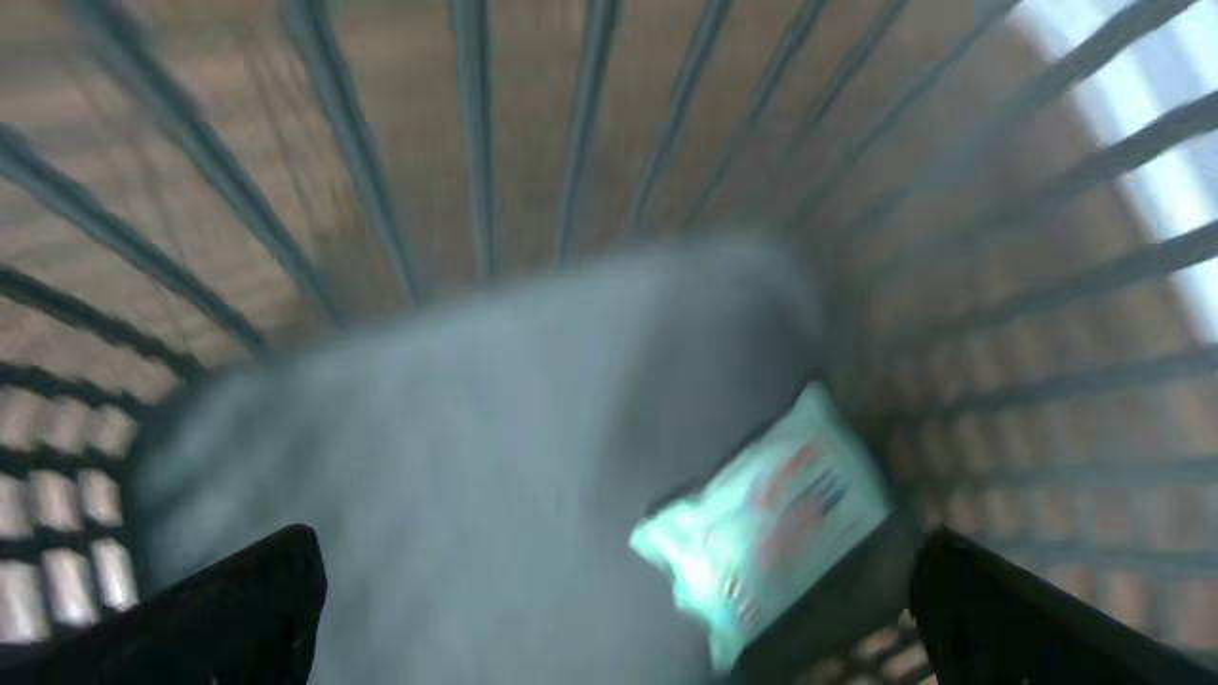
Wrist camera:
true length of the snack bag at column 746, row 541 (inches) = 5
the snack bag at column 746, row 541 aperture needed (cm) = 7
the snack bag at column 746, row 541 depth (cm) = 30
